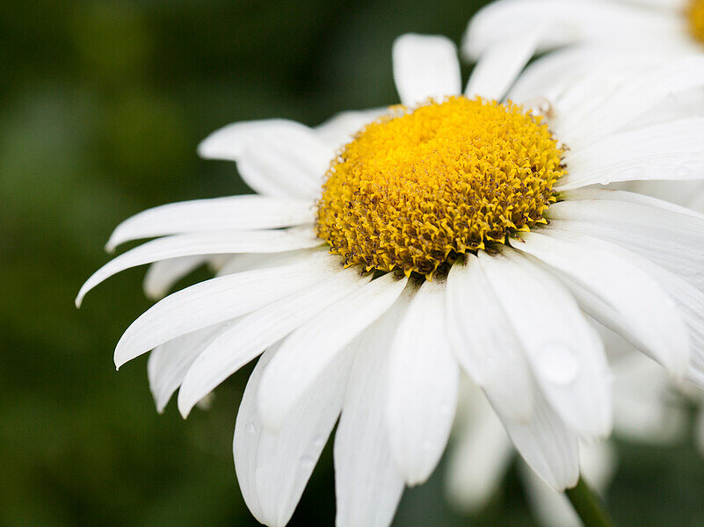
What's the range from the camera to the curved petal at pixel x=685, y=246?
Options: 10 centimeters | 16 centimeters
Answer:
16 centimeters
Check the length of the yellow center disc at pixel x=438, y=184.
Options: 3 centimeters | 5 centimeters | 10 centimeters
Answer:
3 centimeters
From the camera, how far is the yellow center disc at pixel x=438, y=184?
Options: 8 centimeters | 17 centimeters | 4 centimeters | 2 centimeters
Answer:
17 centimeters
